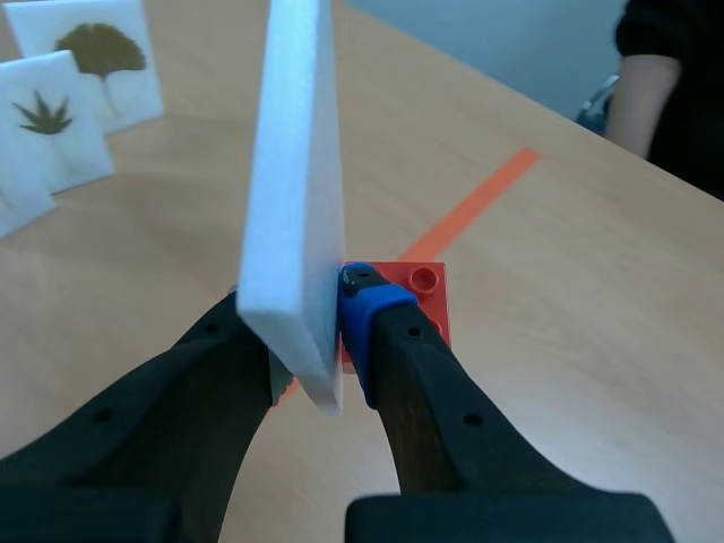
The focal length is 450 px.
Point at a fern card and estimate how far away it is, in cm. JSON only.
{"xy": [46, 115], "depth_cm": 28.2}
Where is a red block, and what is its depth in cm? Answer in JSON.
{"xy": [423, 277], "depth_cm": 13.1}
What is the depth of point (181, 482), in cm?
7.1
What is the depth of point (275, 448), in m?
0.240
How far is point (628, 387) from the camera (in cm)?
30.3
